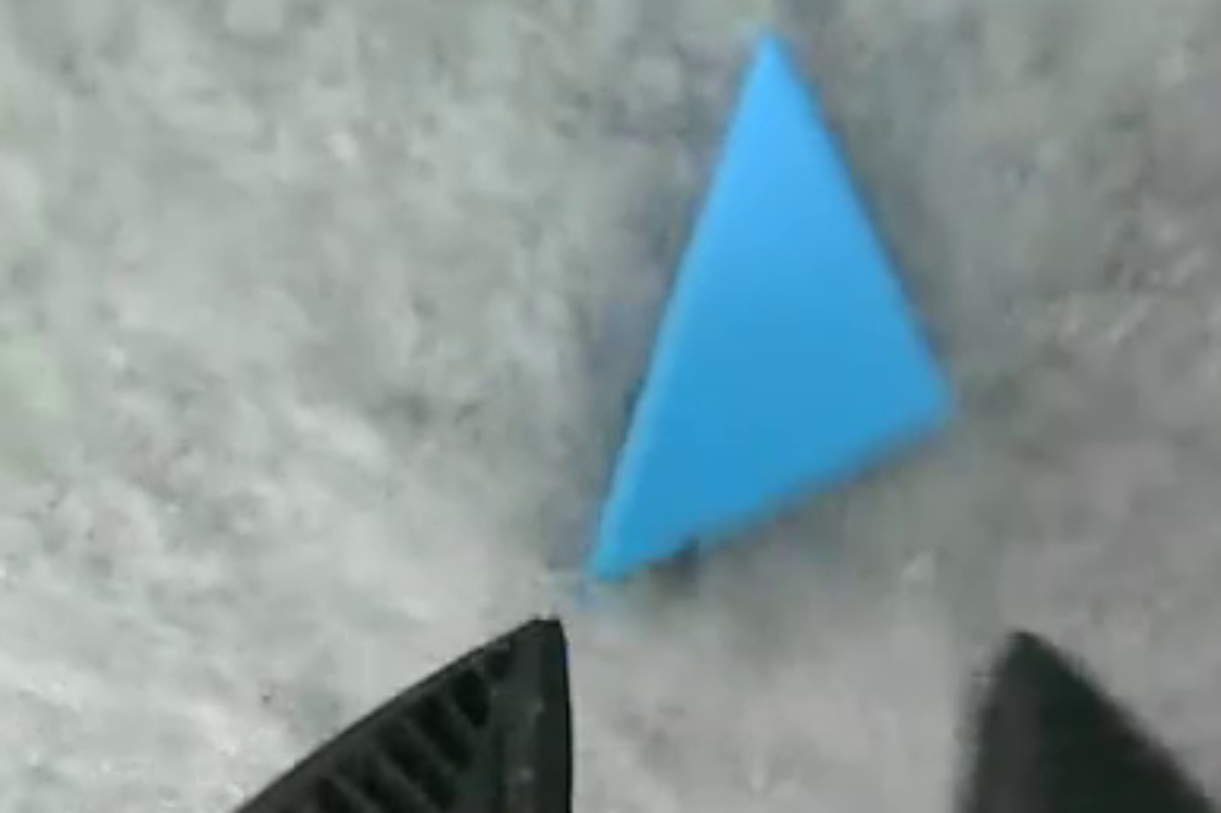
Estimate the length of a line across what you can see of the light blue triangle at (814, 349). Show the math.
True size ≈ 2.4 cm
Endpoints: (669, 303), (949, 393)
Size in pixels = sqrt((949 - 669)^2 + (393 - 303)^2) = 294 px
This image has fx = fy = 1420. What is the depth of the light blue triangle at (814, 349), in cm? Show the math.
Depth = focal length * true size / size in pixels = 1420 * 2.4 / 294 = 11.6 cm
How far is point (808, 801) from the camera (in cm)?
14.1
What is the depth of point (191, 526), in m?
0.13
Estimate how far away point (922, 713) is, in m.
0.14
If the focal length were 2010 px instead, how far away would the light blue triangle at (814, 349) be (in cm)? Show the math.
Depth = focal length * true size / size in pixels = 2010 * 2.4 / 294 = 16.4 cm
